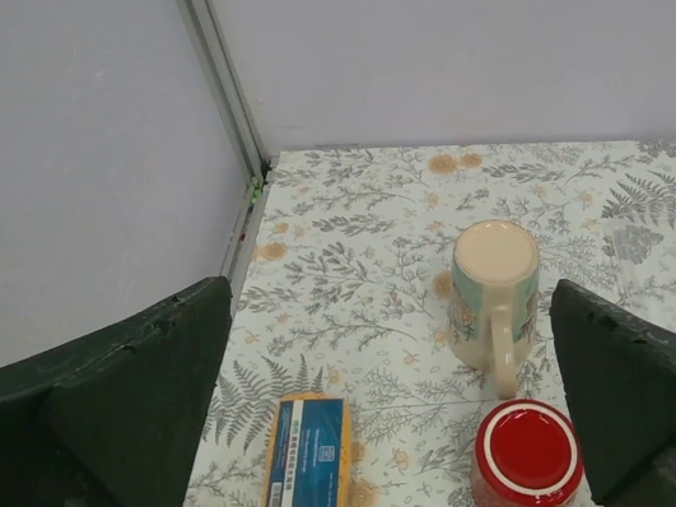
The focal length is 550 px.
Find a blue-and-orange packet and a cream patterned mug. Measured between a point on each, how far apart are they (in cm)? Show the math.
Blue-and-orange packet: at (308, 455), depth ≈ 47.7 cm
Cream patterned mug: at (493, 289), depth ≈ 46.0 cm
Difference in the image plane ≈ 21.6 cm
Depth difference = 47.7 - 46.0 = 1.7 cm
Distance = √(difference in the image plane² + depth difference²) = √(21.6² + 1.7²) = 21.7 cm
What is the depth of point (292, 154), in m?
0.803
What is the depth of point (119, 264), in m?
0.515
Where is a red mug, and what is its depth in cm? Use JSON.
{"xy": [526, 457], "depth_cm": 41.1}
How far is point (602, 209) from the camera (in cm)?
68.1
